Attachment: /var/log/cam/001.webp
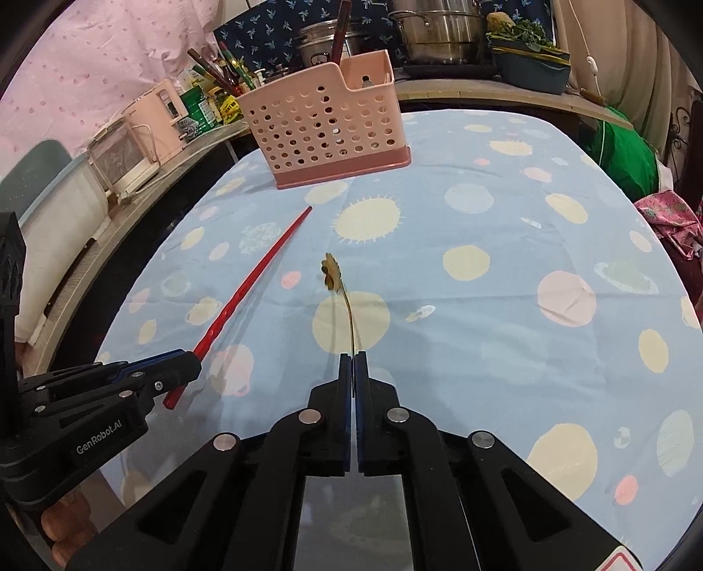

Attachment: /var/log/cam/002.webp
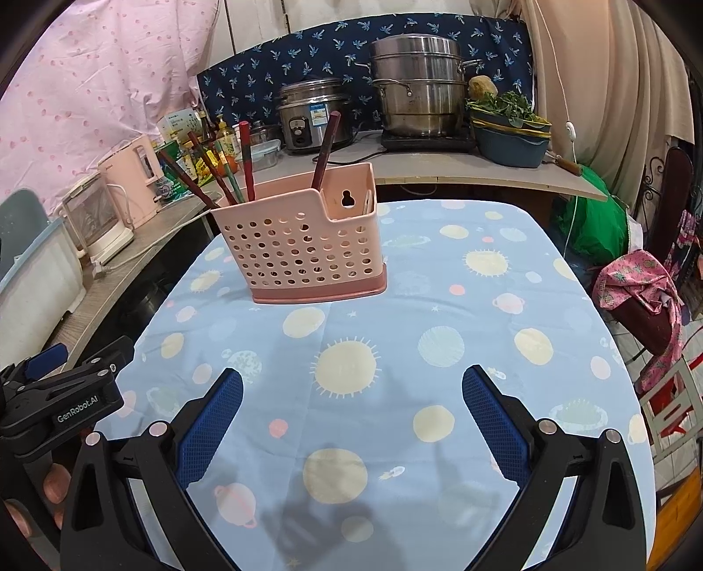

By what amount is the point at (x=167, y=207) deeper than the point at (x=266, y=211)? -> 378 mm
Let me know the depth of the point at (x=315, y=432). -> 217 mm
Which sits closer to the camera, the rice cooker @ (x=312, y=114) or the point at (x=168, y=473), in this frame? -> the point at (x=168, y=473)
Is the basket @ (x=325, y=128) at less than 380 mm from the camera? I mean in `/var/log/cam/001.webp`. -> yes
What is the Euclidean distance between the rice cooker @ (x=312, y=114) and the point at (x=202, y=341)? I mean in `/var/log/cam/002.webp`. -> 743 mm
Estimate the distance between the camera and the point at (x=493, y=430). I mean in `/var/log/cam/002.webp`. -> 80 mm
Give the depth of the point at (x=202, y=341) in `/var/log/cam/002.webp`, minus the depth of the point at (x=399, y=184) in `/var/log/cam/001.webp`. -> 52 mm
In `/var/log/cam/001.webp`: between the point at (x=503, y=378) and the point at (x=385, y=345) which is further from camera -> the point at (x=385, y=345)
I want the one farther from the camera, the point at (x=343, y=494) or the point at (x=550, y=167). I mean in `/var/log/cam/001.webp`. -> the point at (x=550, y=167)
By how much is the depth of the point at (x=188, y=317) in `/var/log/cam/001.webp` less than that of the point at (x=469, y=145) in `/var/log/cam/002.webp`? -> 409 mm
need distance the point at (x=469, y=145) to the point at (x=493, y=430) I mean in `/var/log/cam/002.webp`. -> 786 mm
